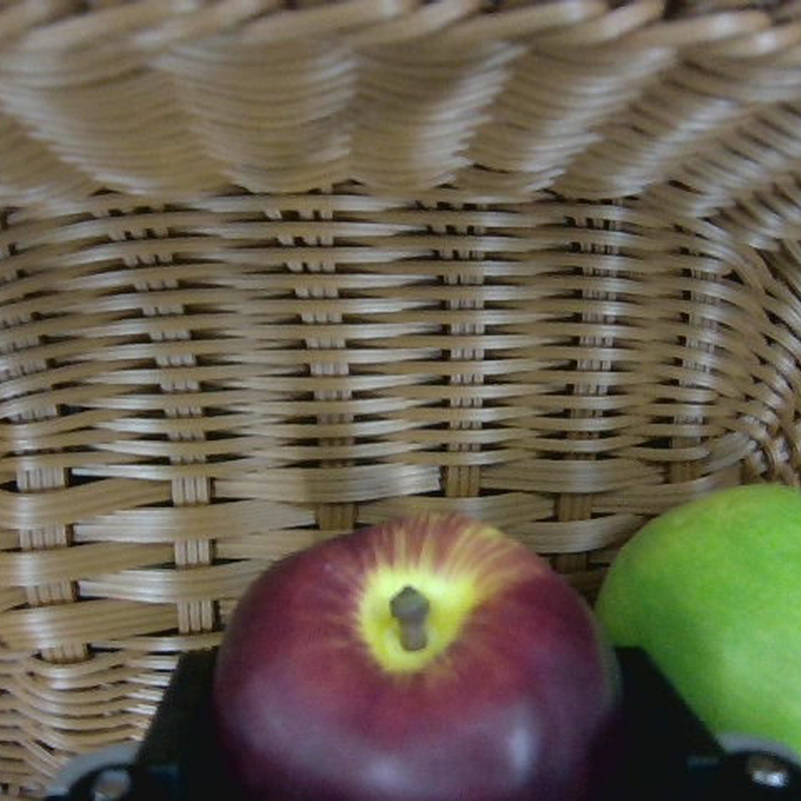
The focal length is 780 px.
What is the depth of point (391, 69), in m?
0.120
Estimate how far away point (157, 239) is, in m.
0.164
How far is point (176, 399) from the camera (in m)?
0.173
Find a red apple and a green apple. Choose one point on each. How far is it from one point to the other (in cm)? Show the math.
Red apple: at (409, 659), depth ~ 12.6 cm
Green apple: at (746, 591), depth ~ 15.9 cm
Offset across the image ~ 7.2 cm
Depth offset = 15.9 - 12.6 = 3.3 cm
Straight-line distance = sqrt(offset across the image**2 + depth offset**2) = sqrt(7.2**2 + 3.3**2) = 7.9 cm
